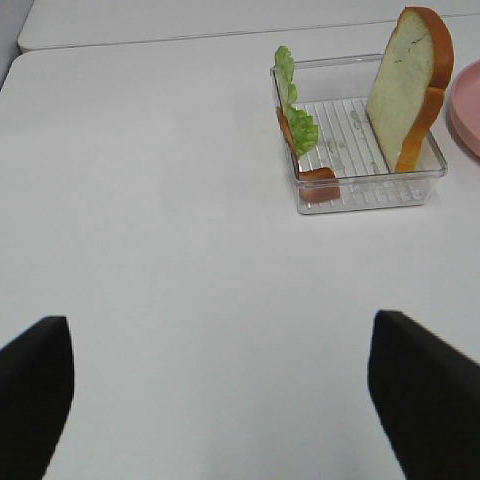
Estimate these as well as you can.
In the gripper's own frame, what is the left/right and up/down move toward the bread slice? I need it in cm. 17.8 cm right and 1.2 cm up
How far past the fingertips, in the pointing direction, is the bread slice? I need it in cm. about 36.4 cm
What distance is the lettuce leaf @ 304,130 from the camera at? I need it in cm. about 46.9 cm
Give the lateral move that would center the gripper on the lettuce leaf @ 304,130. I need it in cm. 8.6 cm right
